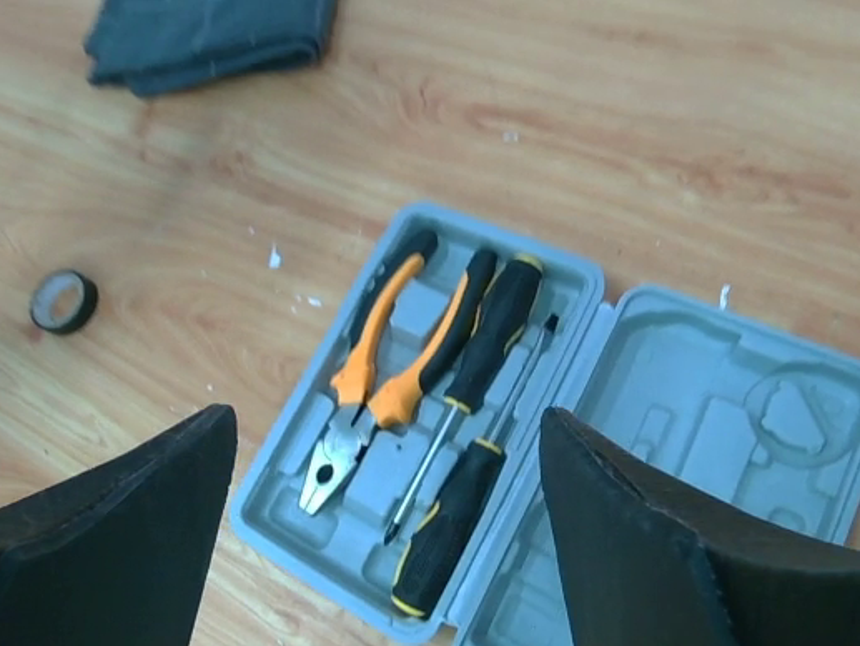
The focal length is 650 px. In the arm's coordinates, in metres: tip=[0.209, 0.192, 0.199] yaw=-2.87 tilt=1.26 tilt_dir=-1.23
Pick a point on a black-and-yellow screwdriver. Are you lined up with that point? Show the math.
Black-and-yellow screwdriver: at (438, 543)
Where the gripper would land if lowered vertically: (478, 512)
Offset right in the picture ≈ -0.018 m
Offset up in the picture ≈ -0.014 m
Picture right, in the arm's axes = (cos(yaw), sin(yaw)) = (cos(-2.87), sin(-2.87)) = (-0.963, -0.268)
Picture up, in the arm's axes = (-sin(yaw), cos(yaw)) = (0.268, -0.963)
Move = offset right × picture right + offset up × picture up = -0.018 × (-0.963, -0.268) + (-0.014) × (0.268, -0.963) = (0.014, 0.018) m
Goal = tip + move = (0.209, 0.192) + (0.014, 0.018) = (0.223, 0.210) m
Length of the move = √(0.014² + 0.018²) = 0.023 m
Lined up (within 0.02 m)? 0.023 ≥ 0.02, so no
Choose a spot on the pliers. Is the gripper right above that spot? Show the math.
Pliers: at (363, 413)
Where the gripper would land if lowered vertically: (478, 512)
Offset right in the picture ≈ -0.056 m
Offset up in the picture ≈ 0.050 m
Picture right, in the arm's axes = (cos(yaw), sin(yaw)) = (cos(-2.87), sin(-2.87)) = (-0.963, -0.268)
Picture up, in the arm's axes = (-sin(yaw), cos(yaw)) = (0.268, -0.963)
Move = offset right × picture right + offset up × picture up = -0.056 × (-0.963, -0.268) + 0.050 × (0.268, -0.963) = (0.067, -0.033) m
Goal = tip + move = (0.209, 0.192) + (0.067, -0.033) = (0.276, 0.159) m
Length of the move = √(0.067² + (-0.033)²) = 0.075 m
Lined up (within 0.02 m)? 0.075 ≥ 0.02, so no
